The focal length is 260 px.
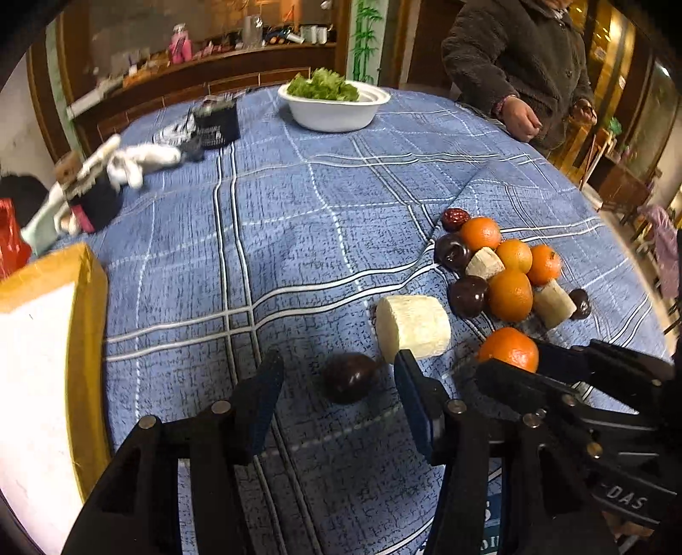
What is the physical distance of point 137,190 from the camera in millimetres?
218

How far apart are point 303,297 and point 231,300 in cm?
4.5

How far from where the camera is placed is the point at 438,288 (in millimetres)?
168

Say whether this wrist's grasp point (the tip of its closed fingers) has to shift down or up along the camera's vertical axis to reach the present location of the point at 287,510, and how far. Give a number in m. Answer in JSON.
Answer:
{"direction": "down", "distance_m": 0.072}

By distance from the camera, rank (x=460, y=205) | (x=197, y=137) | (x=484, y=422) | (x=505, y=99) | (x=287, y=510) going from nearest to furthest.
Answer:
(x=484, y=422)
(x=287, y=510)
(x=460, y=205)
(x=197, y=137)
(x=505, y=99)

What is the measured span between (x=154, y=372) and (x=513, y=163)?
1.612ft

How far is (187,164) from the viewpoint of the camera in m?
0.242

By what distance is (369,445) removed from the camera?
0.112 metres

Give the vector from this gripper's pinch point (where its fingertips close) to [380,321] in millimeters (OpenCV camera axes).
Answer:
(23, -17, 9)

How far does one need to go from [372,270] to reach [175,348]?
135mm

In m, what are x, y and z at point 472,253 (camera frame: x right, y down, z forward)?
(0.096, -0.024, 0.172)

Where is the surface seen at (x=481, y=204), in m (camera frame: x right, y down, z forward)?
(0.145, -0.084, 0.229)

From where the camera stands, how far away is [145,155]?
0.201 m

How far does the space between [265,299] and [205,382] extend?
62 mm

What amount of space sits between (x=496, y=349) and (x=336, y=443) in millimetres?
91

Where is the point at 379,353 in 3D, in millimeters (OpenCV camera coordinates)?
(22, 36, 140)

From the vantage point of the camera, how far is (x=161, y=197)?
20.9cm

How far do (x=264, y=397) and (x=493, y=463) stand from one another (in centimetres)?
12.7

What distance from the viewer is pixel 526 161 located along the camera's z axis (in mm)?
323

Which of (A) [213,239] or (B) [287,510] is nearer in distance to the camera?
(B) [287,510]

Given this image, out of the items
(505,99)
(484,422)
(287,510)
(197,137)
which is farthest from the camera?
(505,99)

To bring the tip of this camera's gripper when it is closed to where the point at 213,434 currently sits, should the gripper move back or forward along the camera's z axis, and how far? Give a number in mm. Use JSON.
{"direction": "back", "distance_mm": 70}

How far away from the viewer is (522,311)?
141 mm

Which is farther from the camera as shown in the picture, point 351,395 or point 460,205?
point 460,205

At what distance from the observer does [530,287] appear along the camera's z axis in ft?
0.470

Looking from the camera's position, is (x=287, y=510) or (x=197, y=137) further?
(x=197, y=137)

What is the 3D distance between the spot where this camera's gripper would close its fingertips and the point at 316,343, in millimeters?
17
